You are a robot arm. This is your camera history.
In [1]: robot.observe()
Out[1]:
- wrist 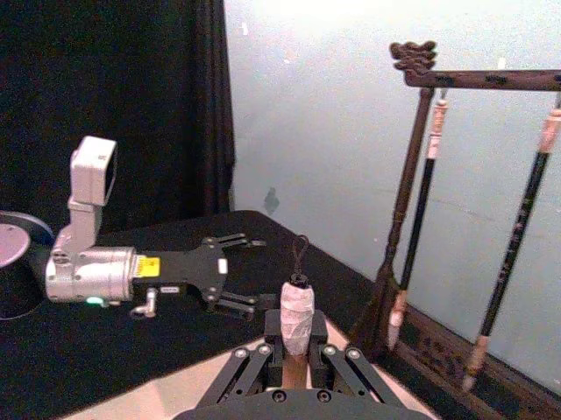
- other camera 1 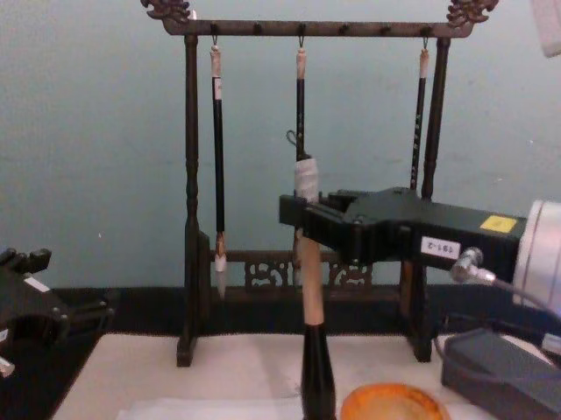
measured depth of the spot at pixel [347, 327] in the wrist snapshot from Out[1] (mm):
501
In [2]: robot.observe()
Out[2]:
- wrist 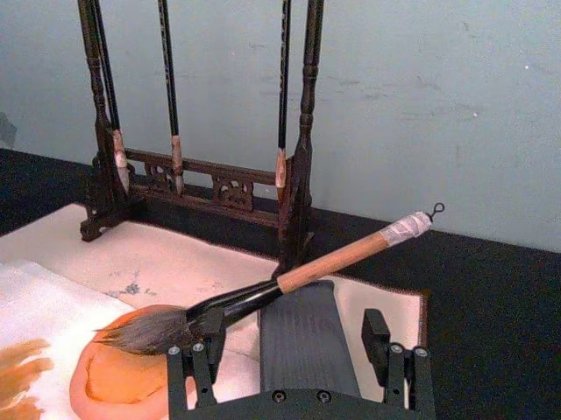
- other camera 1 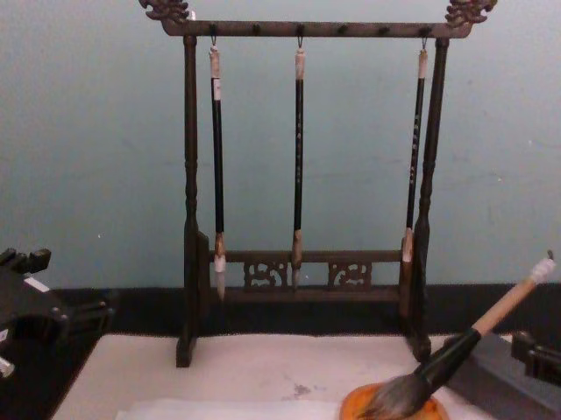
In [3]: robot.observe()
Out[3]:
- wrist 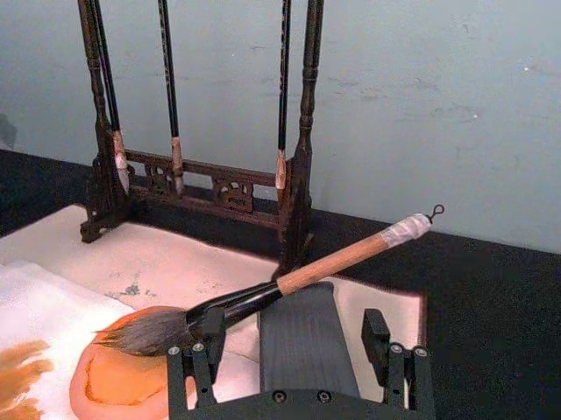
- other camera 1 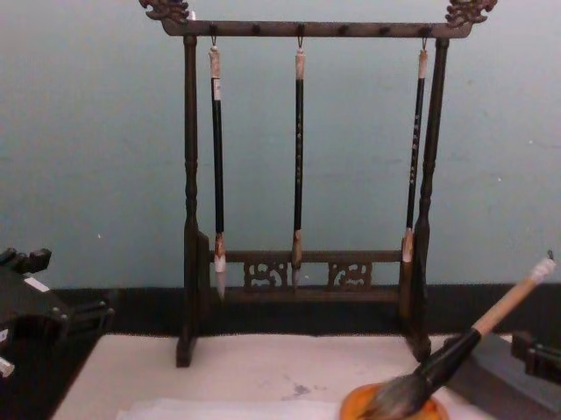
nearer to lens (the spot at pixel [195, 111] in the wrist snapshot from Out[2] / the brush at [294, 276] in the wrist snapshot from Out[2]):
brush at [294, 276] in the wrist snapshot from Out[2]
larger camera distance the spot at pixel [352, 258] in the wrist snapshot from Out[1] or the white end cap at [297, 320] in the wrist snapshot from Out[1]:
spot at pixel [352, 258] in the wrist snapshot from Out[1]
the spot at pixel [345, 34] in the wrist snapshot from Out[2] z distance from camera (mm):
413
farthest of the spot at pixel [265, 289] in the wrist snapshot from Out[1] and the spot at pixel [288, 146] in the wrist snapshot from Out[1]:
spot at pixel [288, 146] in the wrist snapshot from Out[1]
